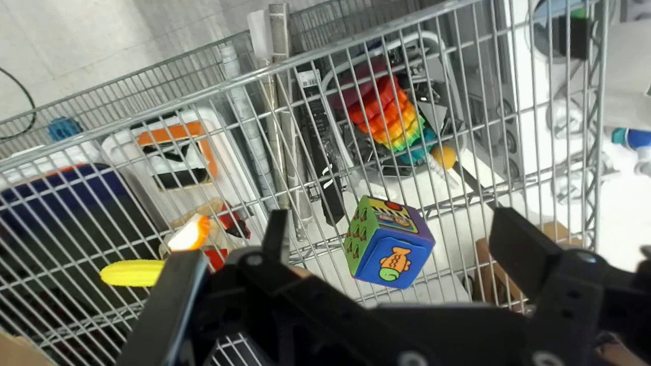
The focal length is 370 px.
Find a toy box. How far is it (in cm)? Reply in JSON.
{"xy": [389, 239], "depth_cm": 39.0}
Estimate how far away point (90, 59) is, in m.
1.064
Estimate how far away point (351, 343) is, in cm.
7.6
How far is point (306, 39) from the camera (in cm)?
100.4
